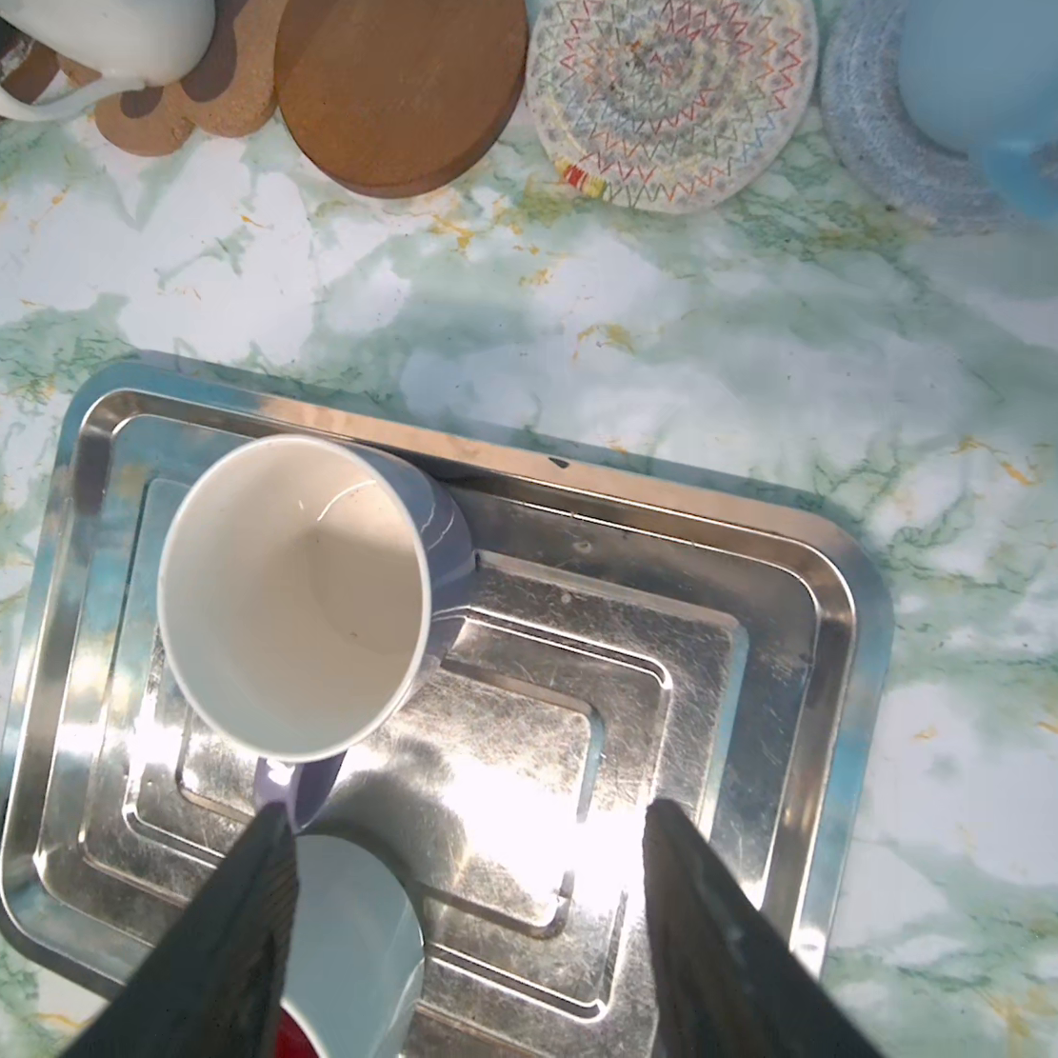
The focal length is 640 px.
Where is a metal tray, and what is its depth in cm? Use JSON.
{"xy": [671, 647], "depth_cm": 24.3}
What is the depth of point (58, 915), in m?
0.296
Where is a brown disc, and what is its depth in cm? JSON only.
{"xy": [405, 24], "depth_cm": 26.9}
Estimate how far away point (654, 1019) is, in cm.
23.9
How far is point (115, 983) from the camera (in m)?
0.278
